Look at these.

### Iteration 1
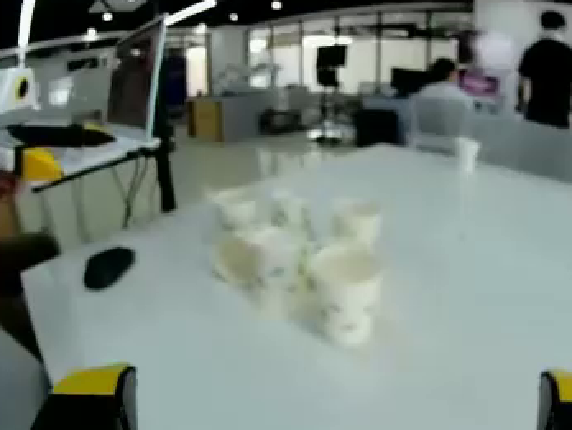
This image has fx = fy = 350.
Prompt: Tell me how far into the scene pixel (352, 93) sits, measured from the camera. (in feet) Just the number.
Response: 18.5


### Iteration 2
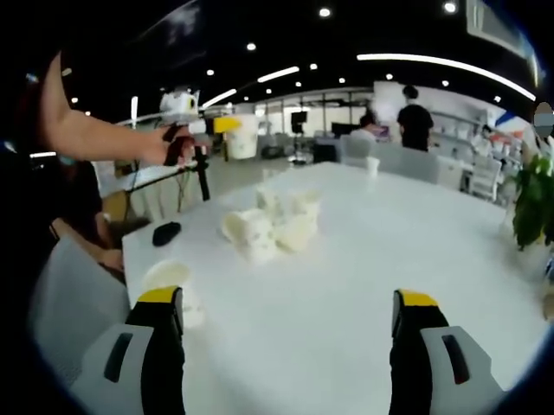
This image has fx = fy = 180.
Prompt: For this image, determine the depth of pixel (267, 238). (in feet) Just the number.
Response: 1.1

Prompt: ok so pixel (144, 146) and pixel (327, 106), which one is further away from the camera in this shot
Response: pixel (327, 106)

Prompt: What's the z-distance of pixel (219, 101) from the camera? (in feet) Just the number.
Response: 16.7


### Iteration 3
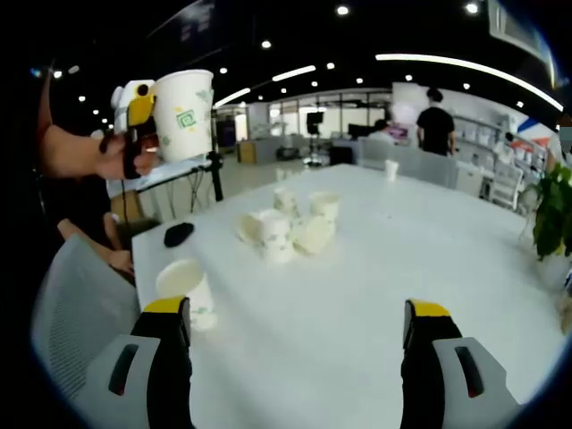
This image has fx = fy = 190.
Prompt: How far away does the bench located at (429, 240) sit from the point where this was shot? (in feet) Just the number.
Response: 1.2

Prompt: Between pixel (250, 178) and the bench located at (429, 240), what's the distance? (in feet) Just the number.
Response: 13.1

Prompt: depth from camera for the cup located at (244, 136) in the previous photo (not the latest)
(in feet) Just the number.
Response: 1.0

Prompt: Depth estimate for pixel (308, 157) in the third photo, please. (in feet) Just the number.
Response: 17.5


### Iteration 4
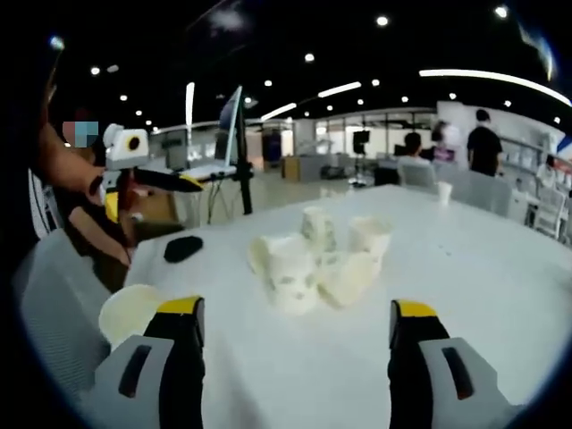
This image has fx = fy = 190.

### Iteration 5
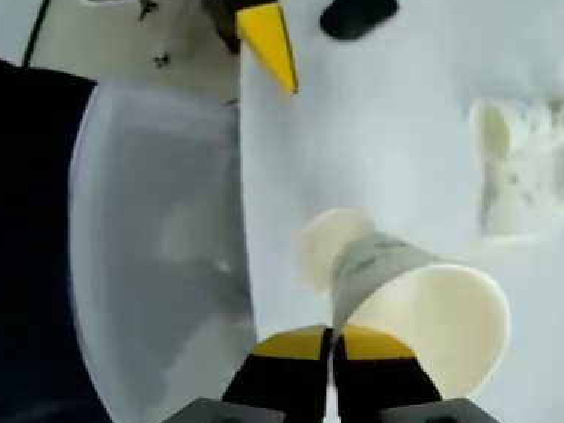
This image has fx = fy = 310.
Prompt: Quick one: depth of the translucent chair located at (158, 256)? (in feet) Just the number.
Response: 1.0

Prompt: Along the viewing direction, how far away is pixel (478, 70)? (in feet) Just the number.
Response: 1.0

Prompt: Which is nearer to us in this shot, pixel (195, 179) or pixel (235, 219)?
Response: pixel (195, 179)

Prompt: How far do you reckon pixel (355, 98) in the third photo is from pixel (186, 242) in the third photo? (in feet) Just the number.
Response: 19.4

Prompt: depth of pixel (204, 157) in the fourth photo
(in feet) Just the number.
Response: 16.9

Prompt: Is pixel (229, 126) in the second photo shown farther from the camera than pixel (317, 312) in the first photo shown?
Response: No

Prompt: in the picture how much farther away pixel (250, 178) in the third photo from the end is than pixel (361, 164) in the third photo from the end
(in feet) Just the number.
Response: 9.6

